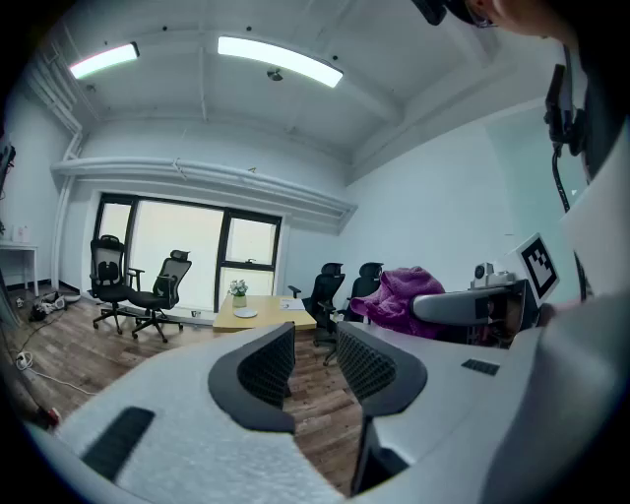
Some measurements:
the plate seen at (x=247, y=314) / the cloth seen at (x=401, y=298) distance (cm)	96
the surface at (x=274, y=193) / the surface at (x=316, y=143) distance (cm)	133
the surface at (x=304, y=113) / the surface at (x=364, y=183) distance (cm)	150
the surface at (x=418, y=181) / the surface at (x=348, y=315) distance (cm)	164
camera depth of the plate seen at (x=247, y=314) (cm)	86
